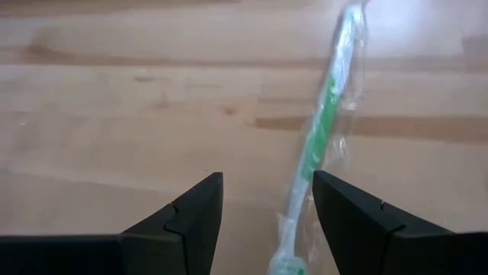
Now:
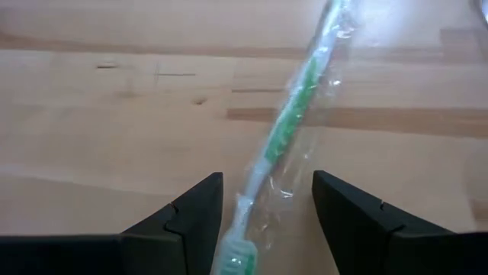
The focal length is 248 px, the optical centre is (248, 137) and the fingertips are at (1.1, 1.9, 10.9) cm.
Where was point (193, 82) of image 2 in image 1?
[223, 92]
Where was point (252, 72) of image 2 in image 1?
[277, 82]
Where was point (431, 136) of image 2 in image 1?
[456, 144]
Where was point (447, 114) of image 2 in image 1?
[471, 122]
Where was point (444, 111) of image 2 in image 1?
[467, 119]
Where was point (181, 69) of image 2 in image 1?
[212, 81]
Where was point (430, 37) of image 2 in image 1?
[452, 46]
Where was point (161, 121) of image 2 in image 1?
[195, 130]
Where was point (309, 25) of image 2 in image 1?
[325, 38]
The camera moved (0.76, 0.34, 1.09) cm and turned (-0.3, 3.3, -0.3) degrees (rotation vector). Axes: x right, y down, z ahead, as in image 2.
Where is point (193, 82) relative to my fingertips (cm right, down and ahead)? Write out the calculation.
Match in image 1: (223, 92)
Lens distortion: small
Corrected for the turn = (223, 92) rotated by (0.3, -3.3, 0.3) degrees = (209, 90)
Parallax in x = 209 − 193 = 16 px
Pixels from centre = 209 − 248 = -39 px
Depth = (focal length × move right − pixels from centre × move ahead) ÷ parallax = (248 × 0.76 − (-39) × 1.09) ÷ 16 = (188.48 − (-42.51)) ÷ 16 = 230.99 ÷ 16 = 14.4 cm
Right of the camera = (x − centre x) × depth ÷ focal length = (193 − 248) × 14.4 ÷ 248 = -3.2 cm
Down from the camera = (y − centre y) × depth ÷ focal length = (82 − 137) × 14.4 ÷ 248 = -3.2 cm
From the fingertips = (right, down, depth) − fingertips = (-3.2, -3.2, 14.4) − (1.1, 1.9, 10.9) = (-4.3, -5.1, 3.5) cm
Would the fingertips close on that exact spot? no
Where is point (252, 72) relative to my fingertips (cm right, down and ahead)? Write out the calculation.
Match in image 1: (277, 82)
Lens distortion: small, but there's too little parallax to triangulate reliably
Depth by eye ≈ 14.4 cm
Right of the camera = (x − centre x) × depth ÷ focal length = (252 − 248) × 14.4 ÷ 248 = 0.2 cm
Down from the camera = (y − centre y) × depth ÷ focal length = (72 − 137) × 14.4 ÷ 248 = -3.8 cm
From the fingertips = (right, down, depth) − fingertips = (0.2, -3.8, 14.4) − (1.1, 1.9, 10.9) = (-0.9, -5.7, 3.5) cm
Would the fingertips close on that exact spot? no
